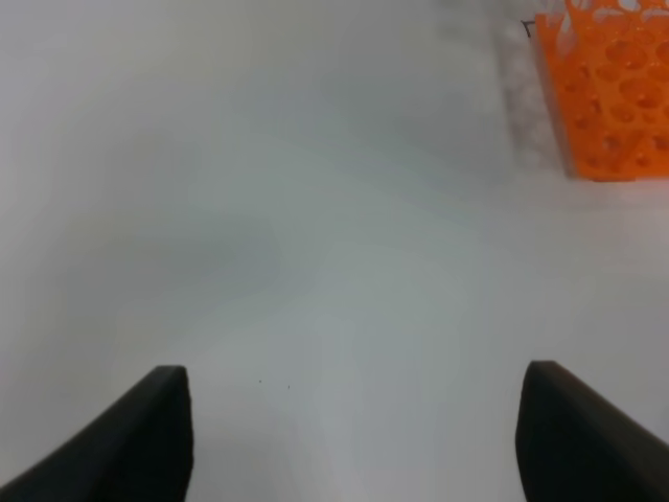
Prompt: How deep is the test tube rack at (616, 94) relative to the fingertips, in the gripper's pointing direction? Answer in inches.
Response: 13.1 inches.

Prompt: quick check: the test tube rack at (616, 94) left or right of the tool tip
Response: Right.

